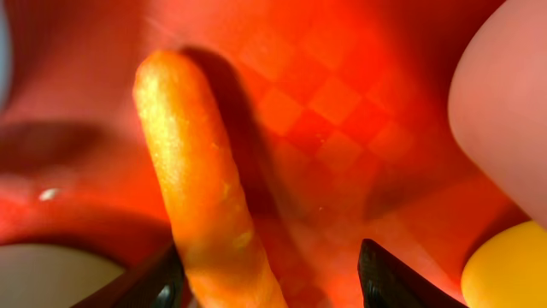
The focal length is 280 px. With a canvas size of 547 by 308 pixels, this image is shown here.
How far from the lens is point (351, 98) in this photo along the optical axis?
0.08 m

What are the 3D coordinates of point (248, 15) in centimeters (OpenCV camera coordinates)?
(-0.7, -3.6, 7.2)

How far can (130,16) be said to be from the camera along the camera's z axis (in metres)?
0.07

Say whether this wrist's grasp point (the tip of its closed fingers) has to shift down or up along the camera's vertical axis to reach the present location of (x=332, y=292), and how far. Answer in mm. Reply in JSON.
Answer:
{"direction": "down", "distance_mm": 26}

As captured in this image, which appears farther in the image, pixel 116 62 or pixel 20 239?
pixel 20 239

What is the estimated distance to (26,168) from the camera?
0.295 ft

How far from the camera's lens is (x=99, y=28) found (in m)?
0.07

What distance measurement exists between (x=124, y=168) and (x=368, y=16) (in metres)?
0.09

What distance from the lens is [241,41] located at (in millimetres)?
75

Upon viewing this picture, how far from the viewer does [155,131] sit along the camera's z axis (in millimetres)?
72

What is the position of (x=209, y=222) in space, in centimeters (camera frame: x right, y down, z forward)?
(-1.8, 1.9, 7.8)

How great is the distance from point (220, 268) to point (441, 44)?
0.09 metres

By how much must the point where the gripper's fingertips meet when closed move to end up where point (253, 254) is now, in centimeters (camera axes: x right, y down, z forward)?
(-0.5, -0.3, -1.0)

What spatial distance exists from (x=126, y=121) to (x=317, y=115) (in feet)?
0.19

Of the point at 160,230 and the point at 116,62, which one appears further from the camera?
the point at 160,230

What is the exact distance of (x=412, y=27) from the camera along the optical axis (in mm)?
75

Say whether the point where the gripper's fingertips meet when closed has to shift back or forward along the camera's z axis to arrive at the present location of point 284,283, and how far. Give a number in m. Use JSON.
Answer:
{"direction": "forward", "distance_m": 0.022}

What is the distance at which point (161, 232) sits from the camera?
102mm

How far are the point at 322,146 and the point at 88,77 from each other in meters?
0.07

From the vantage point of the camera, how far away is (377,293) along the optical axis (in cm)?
8.1

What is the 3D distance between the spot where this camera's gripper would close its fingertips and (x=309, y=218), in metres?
0.02

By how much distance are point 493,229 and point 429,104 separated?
0.06 m

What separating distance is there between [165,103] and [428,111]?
77mm

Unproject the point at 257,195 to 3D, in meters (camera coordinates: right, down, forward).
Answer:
(-0.006, 0.014, 0.097)

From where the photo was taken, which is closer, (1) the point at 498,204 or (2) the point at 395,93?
(2) the point at 395,93
